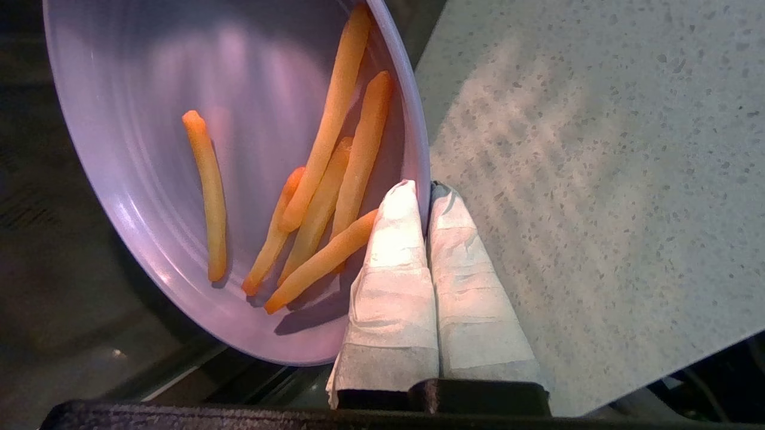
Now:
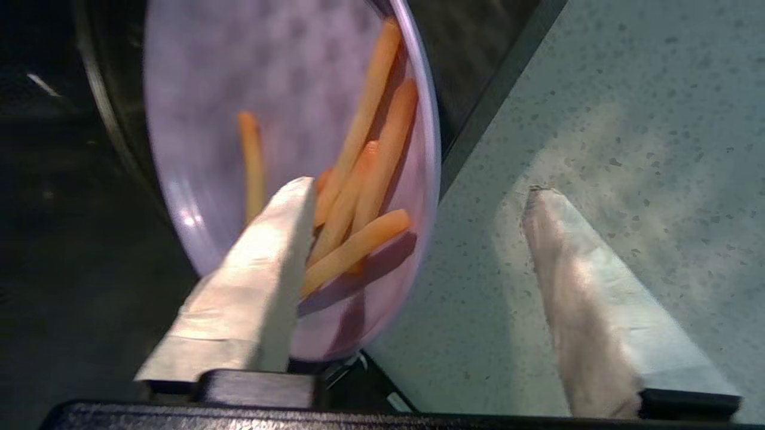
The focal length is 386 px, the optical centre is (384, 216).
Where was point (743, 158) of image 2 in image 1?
[598, 73]
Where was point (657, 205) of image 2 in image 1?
[547, 115]
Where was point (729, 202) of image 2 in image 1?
[592, 107]
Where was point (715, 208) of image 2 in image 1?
[584, 114]
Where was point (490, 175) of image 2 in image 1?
[431, 105]
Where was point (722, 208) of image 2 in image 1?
[589, 112]
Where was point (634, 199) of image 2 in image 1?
[532, 112]
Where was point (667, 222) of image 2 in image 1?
[554, 128]
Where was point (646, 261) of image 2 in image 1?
[543, 161]
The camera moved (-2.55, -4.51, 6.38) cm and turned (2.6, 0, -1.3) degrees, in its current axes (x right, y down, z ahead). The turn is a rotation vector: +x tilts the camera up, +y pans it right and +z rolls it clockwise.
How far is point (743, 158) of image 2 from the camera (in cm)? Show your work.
Match in image 1: (598, 73)
Lens distortion: small
Without the rotation = (598, 73) rotated by (-2.6, 0, 1.3) degrees = (598, 97)
Disparity in x = 598 - 743 = -145 px
Pixels from centre = 598 - 384 = 214 px
Depth = (focal length · move right - pixels from centre · move ahead) / disparity = (386 · (-2.55) - 214 · 6.38) / (-145) = (-984.3 - 1365.32) / (-145) = -2349.62 / (-145) = 16.2 cm
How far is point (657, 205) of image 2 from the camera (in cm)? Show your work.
Match in image 1: (547, 115)
Lens distortion: small
Without the rotation = (547, 115) rotated by (-2.6, 0, 1.3) degrees = (547, 137)
Disparity in x = 547 - 657 = -110 px
Pixels from centre = 547 - 384 = 163 px
Depth = (focal length · move right - pixels from centre · move ahead) / disparity = (386 · (-2.55) - 163 · 6.38) / (-110) = (-984.3 - 1039.94) / (-110) = -2024.24 / (-110) = 18.4 cm
